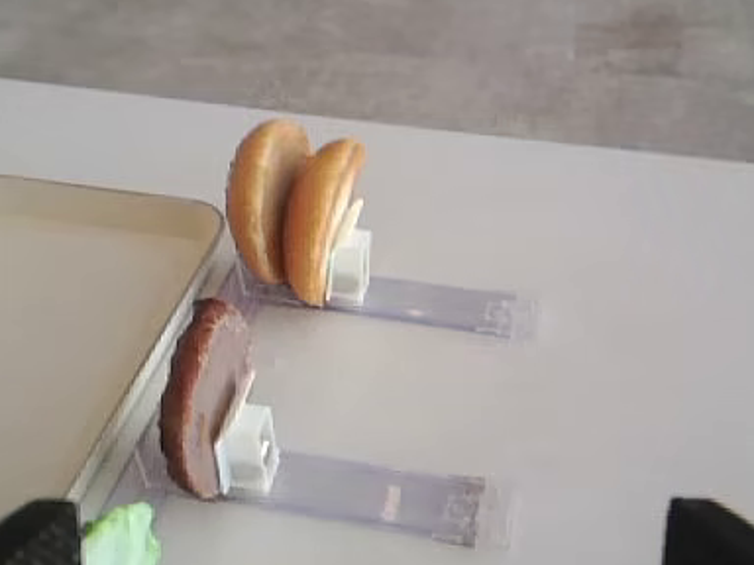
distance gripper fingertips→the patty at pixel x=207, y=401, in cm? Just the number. 30
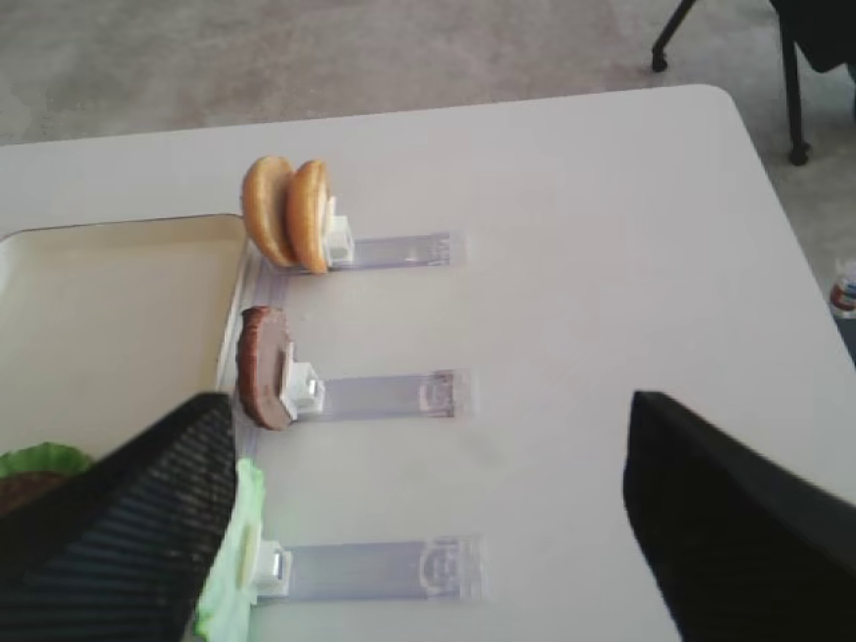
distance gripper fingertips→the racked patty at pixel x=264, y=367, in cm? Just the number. 33
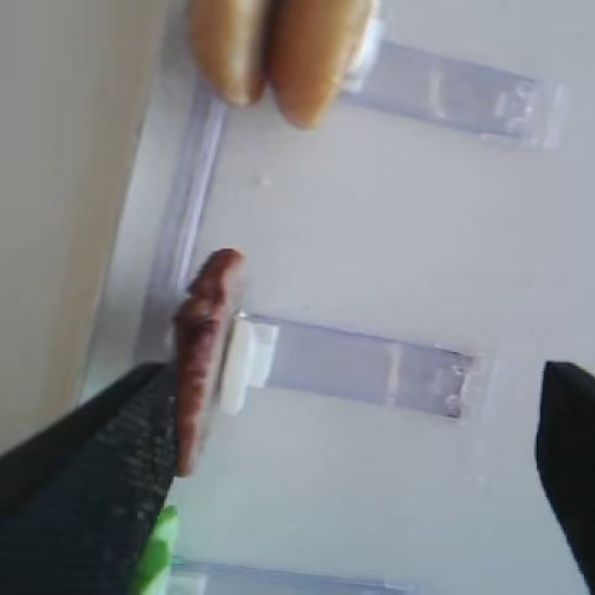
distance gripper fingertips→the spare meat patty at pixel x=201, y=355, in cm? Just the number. 10
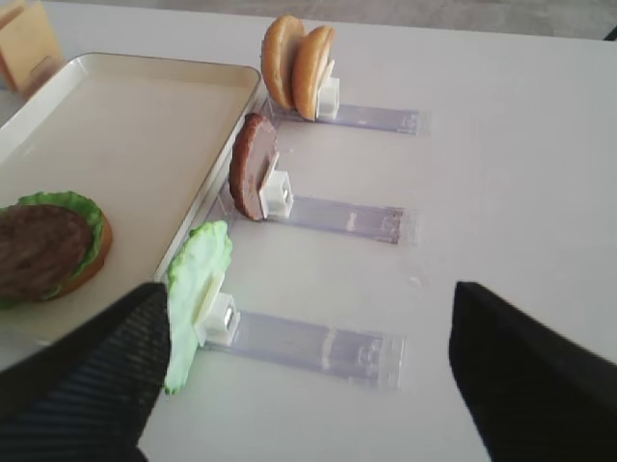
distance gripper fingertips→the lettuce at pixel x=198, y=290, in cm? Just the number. 20
